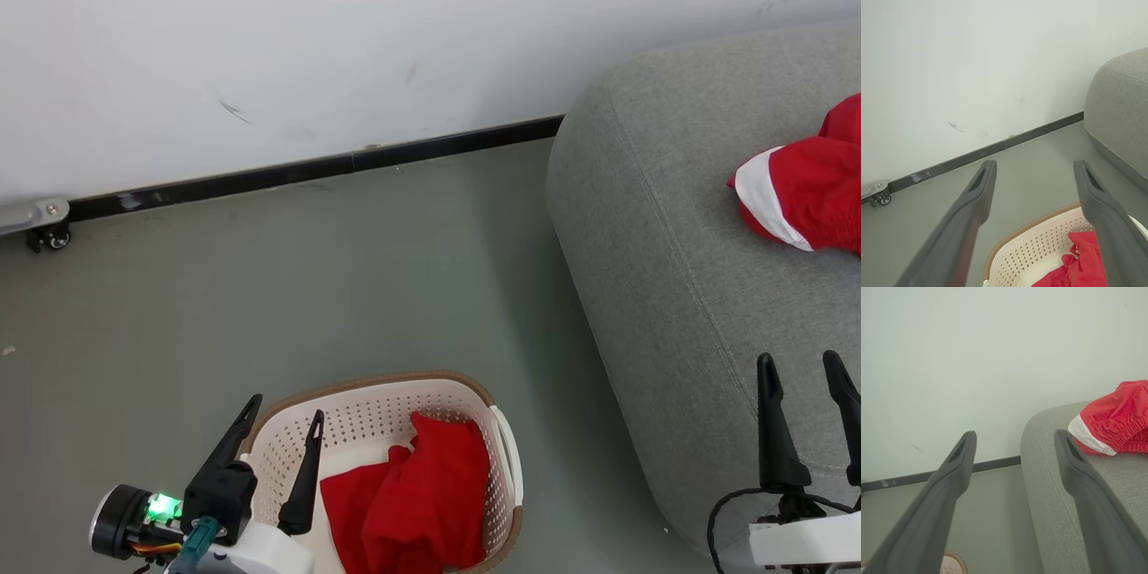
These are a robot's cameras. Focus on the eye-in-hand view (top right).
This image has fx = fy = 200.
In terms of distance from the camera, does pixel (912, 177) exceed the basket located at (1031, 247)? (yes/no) yes
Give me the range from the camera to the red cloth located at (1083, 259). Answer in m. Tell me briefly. Maybe 0.354 m.
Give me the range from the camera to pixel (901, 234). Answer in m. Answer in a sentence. It's about 0.652 m away.
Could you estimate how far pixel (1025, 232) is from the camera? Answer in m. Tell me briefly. 0.393 m from the camera.
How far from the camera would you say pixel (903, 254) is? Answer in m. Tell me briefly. Around 0.600 m.
